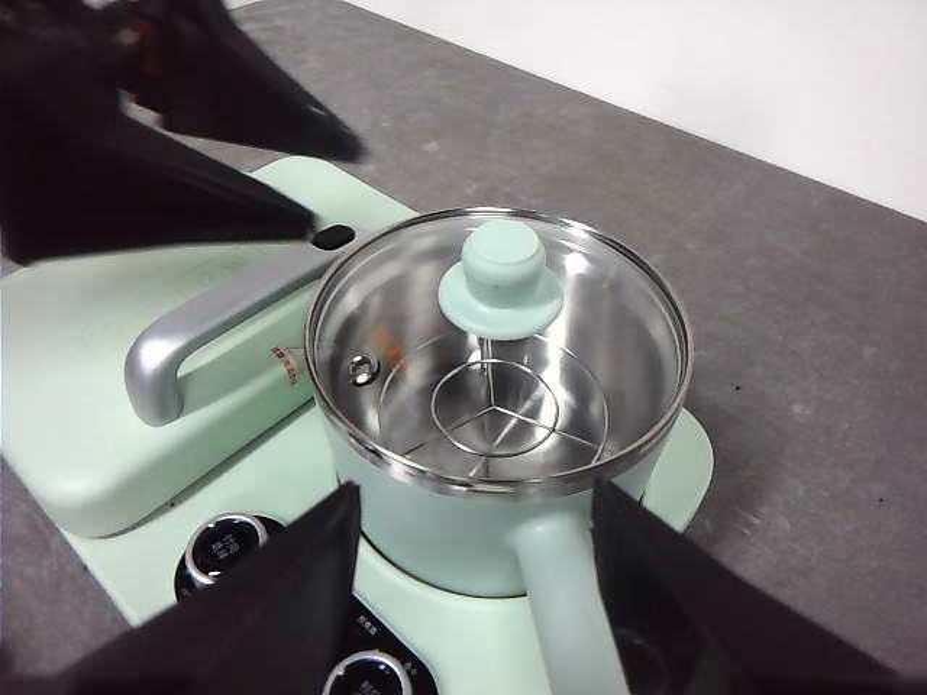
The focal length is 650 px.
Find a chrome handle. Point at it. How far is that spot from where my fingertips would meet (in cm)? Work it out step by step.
Where the fingertips would meet: at (480, 502), depth ~ 12.3 cm
Chrome handle: at (217, 307), depth ~ 29.6 cm
Forward = object depth - fingertip depth = 29.6 - 12.3 = 17.3 cm
Right of the fingertips ~ -11.7 cm
Down from the fingertips ~ -4.7 cm
Distance = sqrt(forward**2 + right**2 + down**2) = sqrt(17.3**2 + (-11.7)**2 + (-4.7)**2) = 21.4 cm
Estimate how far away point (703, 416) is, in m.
0.425
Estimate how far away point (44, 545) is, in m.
0.348
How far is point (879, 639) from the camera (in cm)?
32.7
